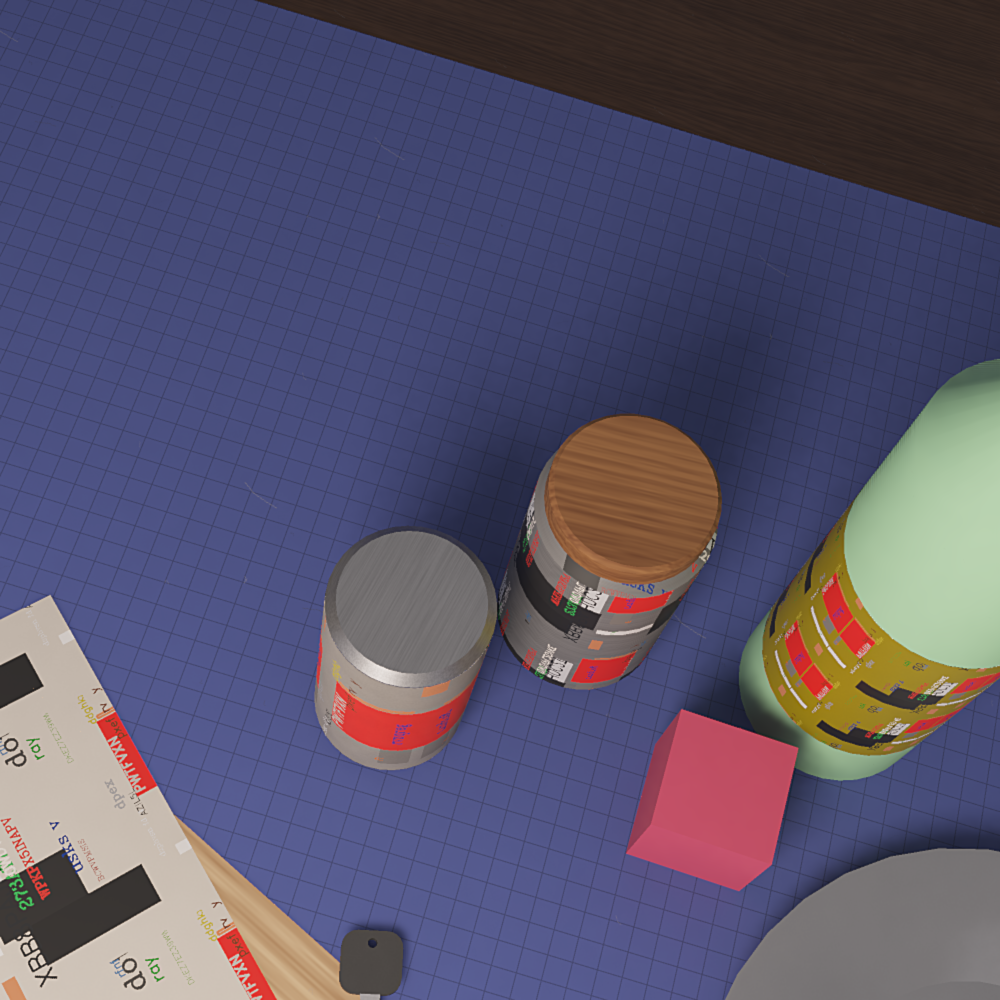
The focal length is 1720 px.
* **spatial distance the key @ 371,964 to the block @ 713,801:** 15.6 cm
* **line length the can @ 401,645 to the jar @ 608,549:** 8.6 cm
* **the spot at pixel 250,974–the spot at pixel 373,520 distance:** 21.1 cm
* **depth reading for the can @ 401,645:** 64.3 cm
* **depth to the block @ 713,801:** 70.7 cm
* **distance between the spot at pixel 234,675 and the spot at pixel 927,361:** 38.4 cm
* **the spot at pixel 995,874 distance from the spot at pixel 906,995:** 6.6 cm
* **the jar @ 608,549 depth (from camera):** 65.2 cm
